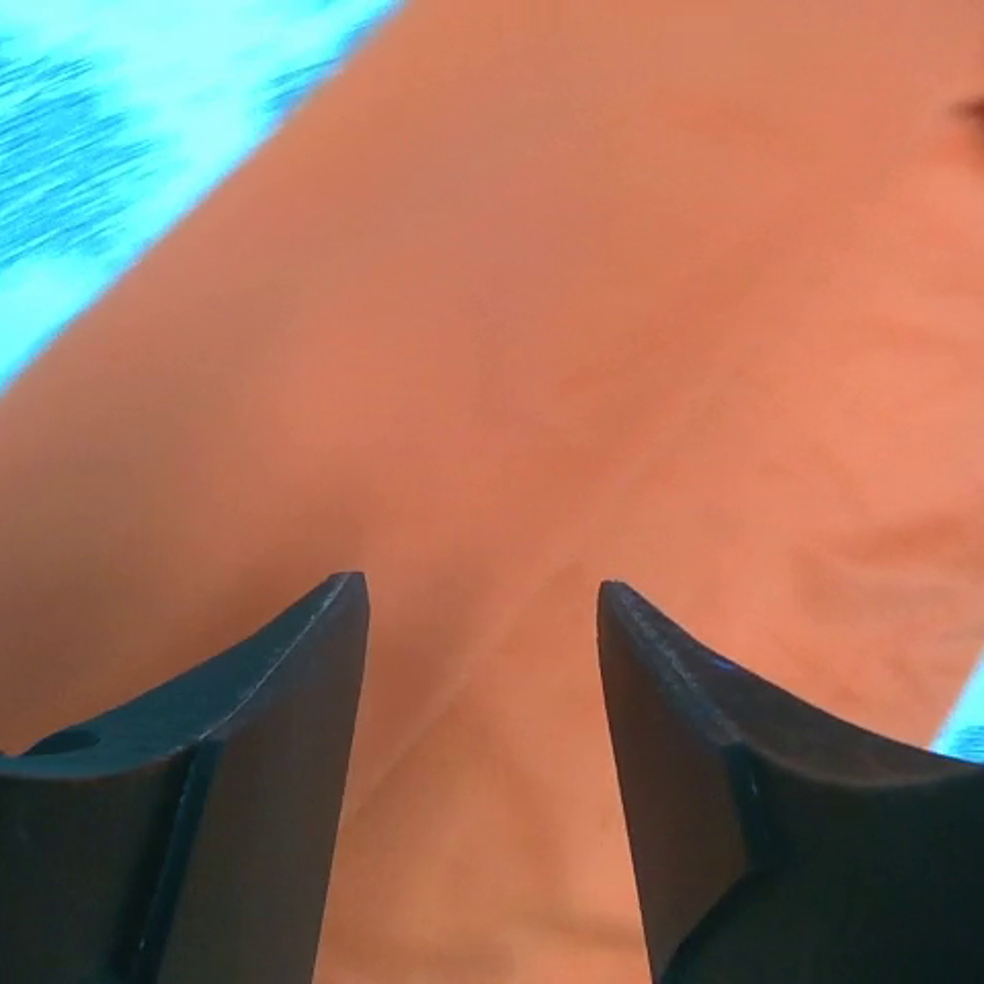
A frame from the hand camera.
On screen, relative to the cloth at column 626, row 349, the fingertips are lower.
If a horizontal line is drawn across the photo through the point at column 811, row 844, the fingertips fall above it.
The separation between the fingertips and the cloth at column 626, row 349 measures 5 inches.
